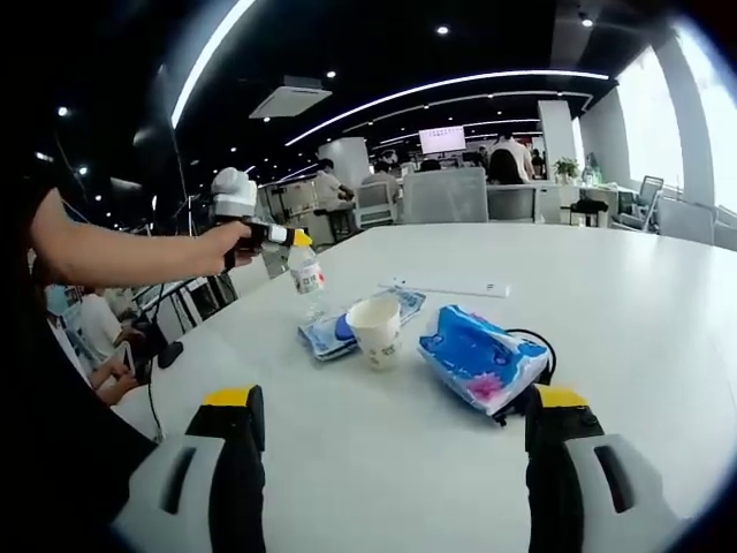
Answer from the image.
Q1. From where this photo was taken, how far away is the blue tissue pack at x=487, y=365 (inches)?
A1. I'd say 9.2in.

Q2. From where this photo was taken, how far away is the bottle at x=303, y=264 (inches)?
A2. I'd say 16.6in.

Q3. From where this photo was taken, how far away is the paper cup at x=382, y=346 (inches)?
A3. I'd say 12.2in.

